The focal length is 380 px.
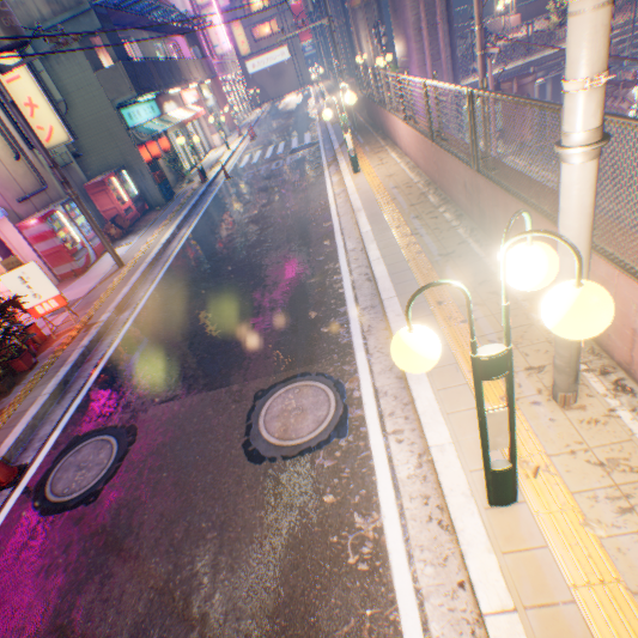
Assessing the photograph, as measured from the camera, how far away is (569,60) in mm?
2197

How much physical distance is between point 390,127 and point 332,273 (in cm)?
789

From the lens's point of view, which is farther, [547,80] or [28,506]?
[547,80]

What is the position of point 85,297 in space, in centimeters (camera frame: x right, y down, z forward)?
(-660, -60, 1069)

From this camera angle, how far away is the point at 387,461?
157 inches

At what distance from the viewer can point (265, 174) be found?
17.3 metres

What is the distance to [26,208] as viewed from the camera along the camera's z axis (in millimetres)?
12193

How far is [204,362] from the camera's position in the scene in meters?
6.57

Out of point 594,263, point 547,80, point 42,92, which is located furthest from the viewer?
point 547,80

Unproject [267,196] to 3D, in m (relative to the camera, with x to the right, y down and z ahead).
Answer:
(-1.89, -4.45, 14.02)

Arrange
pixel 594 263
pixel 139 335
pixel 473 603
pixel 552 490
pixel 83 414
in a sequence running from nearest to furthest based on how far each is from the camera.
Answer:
pixel 473 603, pixel 552 490, pixel 594 263, pixel 83 414, pixel 139 335

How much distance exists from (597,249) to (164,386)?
20.0 feet

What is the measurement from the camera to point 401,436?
4169mm

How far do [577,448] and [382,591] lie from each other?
204cm

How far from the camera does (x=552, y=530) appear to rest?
9.45ft

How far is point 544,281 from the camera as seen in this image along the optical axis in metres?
2.11

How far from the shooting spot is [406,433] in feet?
13.7

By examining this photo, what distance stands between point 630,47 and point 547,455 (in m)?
20.0

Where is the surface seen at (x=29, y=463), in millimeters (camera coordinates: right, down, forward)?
(-4456, 2231, 5760)

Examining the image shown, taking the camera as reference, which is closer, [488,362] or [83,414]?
[488,362]

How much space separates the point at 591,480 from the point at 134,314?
913 centimetres

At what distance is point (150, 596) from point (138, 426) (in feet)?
8.52

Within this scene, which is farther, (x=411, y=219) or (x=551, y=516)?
(x=411, y=219)
